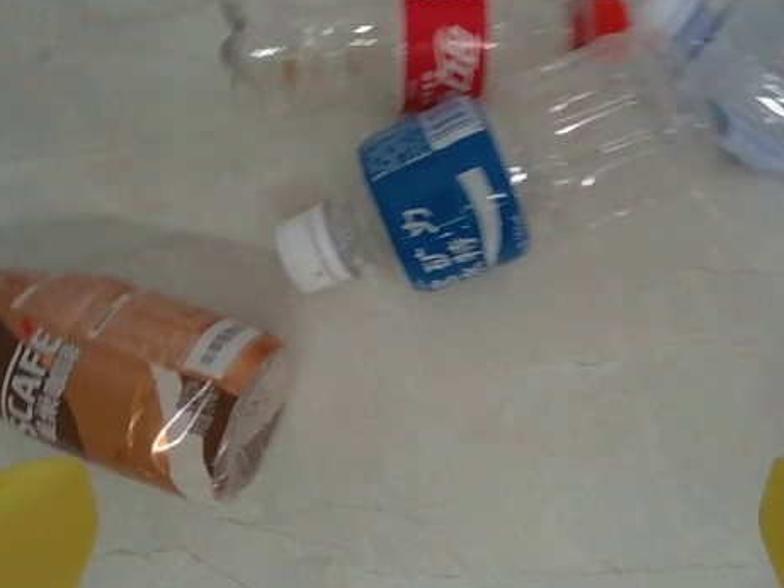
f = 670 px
> Where would the brown-labelled bottle seen at <94, 383> land, top or bottom, once the image is given a quarter-turn counterclockwise?
Bottom.
> If the gripper were directly over the red-labelled bottle seen at <441, 26> but should be over the brown-labelled bottle seen at <94, 383>, which way should it shift to correct the error, left or right?
Left.
